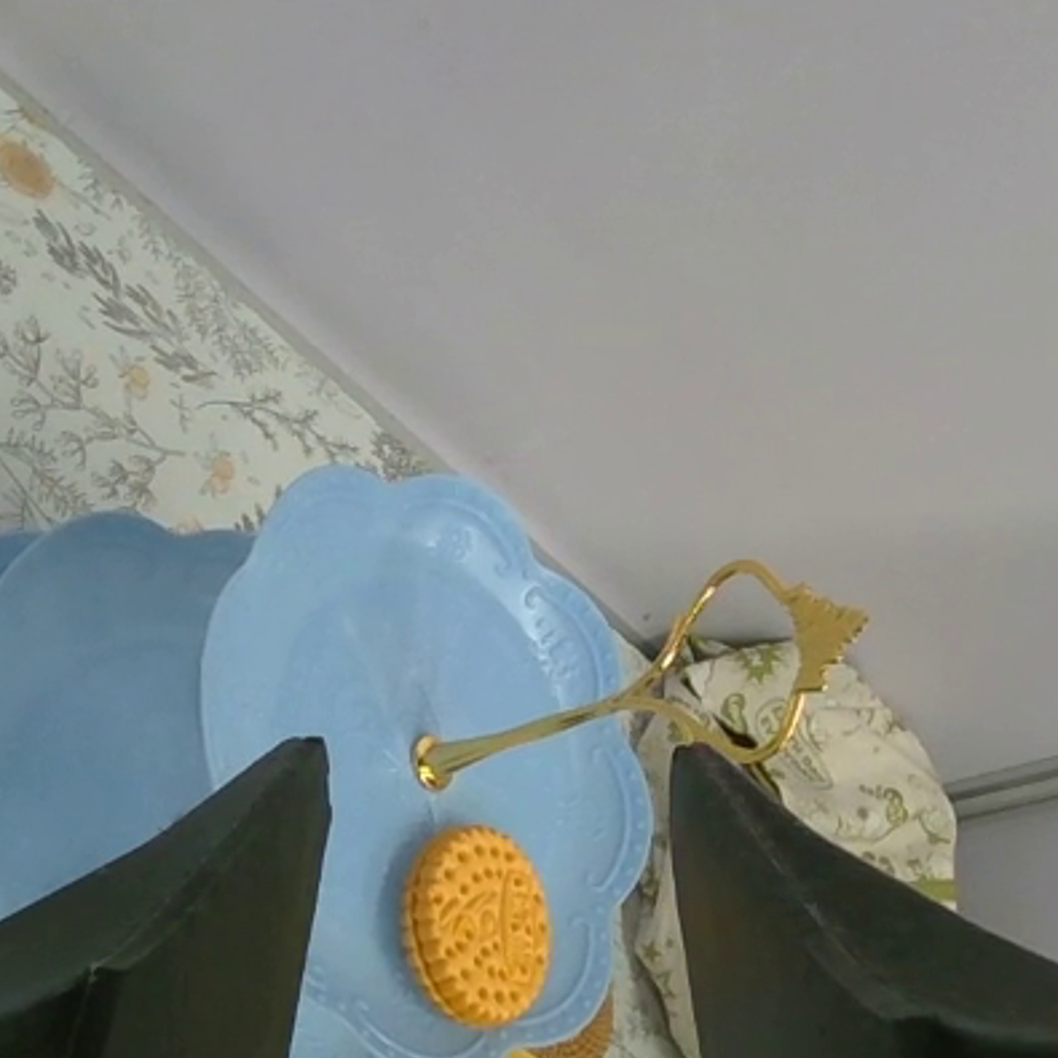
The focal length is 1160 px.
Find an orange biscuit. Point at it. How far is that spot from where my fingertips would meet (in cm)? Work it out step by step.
Where the fingertips would meet: at (500, 760), depth ≈ 14.9 cm
Orange biscuit: at (475, 912), depth ≈ 28.0 cm
Ahead = object depth - fingertip depth = 28.0 - 14.9 = 13.1 cm
Right of the fingertips ≈ -0.8 cm
Down from the fingertips ≈ 5.3 cm
Straight-line distance = √(ahead² + right² + down²) = √(13.1² + (-0.8)² + 5.3²) = 14.2 cm
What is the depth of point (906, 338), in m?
0.636
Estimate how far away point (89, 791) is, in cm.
32.8
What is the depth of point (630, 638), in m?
0.855
